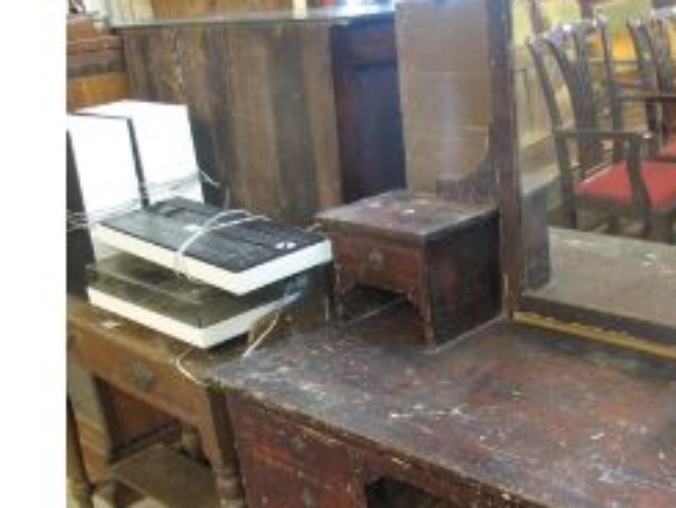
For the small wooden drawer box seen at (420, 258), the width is 0.8 feet.
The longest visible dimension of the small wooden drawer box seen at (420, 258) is 1.1 feet.
